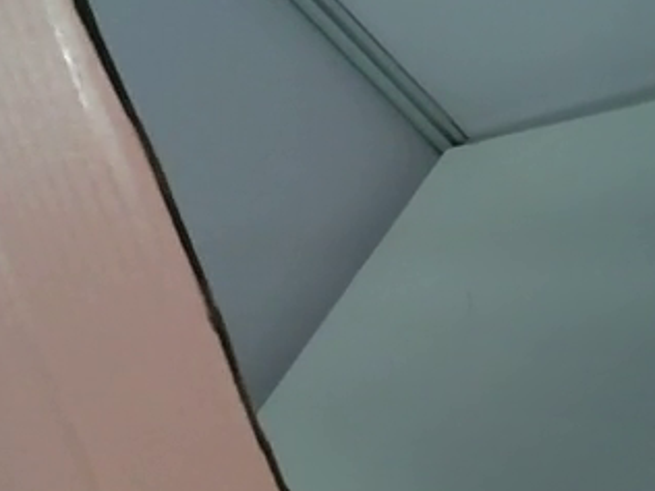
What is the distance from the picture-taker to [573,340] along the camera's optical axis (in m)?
0.501

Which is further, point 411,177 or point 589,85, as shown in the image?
point 411,177

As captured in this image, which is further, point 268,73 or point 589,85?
point 268,73

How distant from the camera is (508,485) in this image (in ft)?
1.488

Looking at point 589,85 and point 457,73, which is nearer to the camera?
point 589,85

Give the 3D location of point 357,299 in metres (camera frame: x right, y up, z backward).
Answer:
(0.029, -0.053, -0.789)

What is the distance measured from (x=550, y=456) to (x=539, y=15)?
0.385 meters

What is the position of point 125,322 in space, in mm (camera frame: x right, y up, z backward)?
(-26, -10, -103)

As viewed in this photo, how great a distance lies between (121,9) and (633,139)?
47.9 centimetres

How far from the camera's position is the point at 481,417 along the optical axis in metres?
0.515

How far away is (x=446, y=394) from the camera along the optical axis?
0.564 meters

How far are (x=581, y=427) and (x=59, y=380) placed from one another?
15.03 inches

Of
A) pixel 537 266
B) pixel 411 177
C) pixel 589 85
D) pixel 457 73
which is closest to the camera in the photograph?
pixel 537 266

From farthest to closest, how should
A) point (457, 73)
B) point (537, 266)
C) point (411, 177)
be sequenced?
1. point (411, 177)
2. point (457, 73)
3. point (537, 266)

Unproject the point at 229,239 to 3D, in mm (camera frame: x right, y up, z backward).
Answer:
(-99, 5, -821)

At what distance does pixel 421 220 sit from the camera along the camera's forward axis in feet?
2.628

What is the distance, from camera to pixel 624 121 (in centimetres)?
64.0

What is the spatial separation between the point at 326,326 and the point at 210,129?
0.744 ft

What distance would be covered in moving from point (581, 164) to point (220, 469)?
0.592 metres

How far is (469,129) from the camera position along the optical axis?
0.877m

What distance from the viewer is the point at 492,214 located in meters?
0.698

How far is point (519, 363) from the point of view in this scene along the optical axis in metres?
0.526

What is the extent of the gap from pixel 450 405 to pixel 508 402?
2.15 inches
